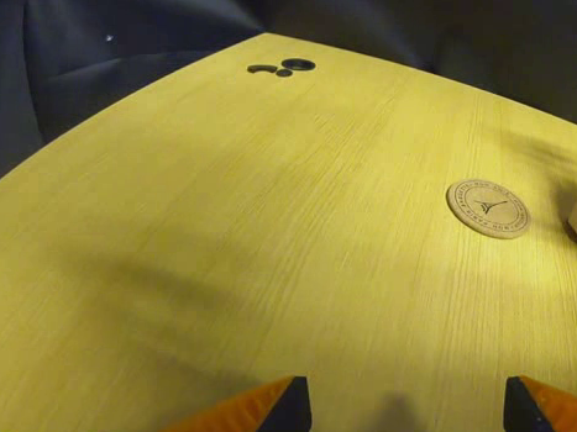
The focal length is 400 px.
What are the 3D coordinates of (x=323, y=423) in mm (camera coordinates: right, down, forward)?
(10, 130, 193)

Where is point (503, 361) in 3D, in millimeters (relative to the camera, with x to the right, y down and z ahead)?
(138, 115, 221)

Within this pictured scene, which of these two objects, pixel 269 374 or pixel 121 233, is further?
pixel 121 233

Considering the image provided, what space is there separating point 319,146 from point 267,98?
4.97 inches

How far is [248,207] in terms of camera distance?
12.75 inches

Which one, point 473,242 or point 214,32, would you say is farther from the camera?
point 214,32

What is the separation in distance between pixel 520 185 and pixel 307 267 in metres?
0.276

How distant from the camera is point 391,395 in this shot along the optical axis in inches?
8.12

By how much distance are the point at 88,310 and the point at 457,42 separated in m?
0.632

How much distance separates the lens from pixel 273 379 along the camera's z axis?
214 mm

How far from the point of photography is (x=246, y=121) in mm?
428

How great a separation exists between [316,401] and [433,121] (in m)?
0.415

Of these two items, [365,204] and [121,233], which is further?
[365,204]

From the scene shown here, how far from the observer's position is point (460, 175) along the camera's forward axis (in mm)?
386

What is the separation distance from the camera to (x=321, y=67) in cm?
57.0

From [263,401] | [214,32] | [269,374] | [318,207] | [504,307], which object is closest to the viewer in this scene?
[263,401]

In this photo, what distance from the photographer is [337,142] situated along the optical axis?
41.0cm

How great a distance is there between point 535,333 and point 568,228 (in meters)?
0.169

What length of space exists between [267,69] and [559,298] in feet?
1.623

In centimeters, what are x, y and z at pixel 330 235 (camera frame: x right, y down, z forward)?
(3.2, 1.7, 30.7)

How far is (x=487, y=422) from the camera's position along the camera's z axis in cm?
18.7

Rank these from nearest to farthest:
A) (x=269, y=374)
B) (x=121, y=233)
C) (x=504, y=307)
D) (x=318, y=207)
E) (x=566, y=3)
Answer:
1. (x=269, y=374)
2. (x=504, y=307)
3. (x=121, y=233)
4. (x=318, y=207)
5. (x=566, y=3)

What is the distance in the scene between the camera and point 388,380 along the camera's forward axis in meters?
0.214
